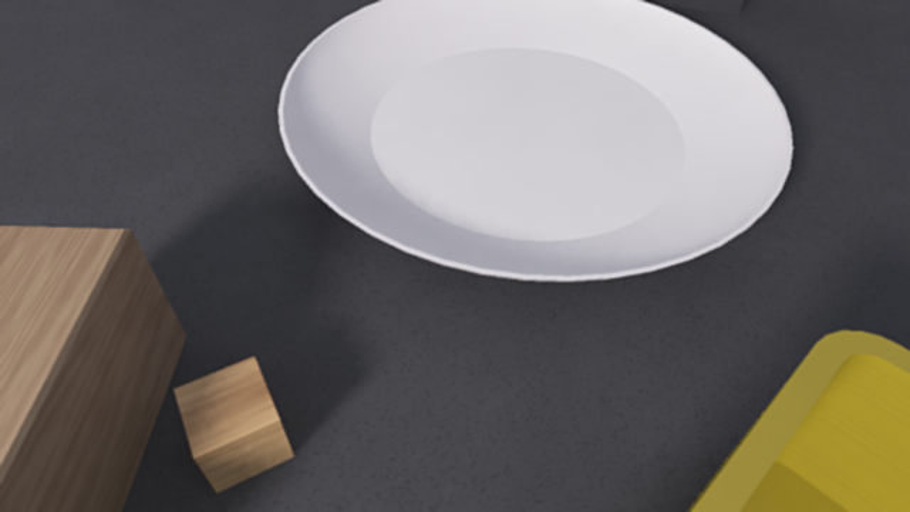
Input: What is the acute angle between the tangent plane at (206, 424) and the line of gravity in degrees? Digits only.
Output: 90
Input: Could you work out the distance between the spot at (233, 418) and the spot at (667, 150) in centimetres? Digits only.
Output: 25.6
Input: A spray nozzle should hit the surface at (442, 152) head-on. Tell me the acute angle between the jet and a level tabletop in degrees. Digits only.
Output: 90
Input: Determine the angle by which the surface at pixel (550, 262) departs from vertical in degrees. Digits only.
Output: 64
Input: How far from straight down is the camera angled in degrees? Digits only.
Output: 42
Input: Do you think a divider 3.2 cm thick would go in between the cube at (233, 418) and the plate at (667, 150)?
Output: Yes
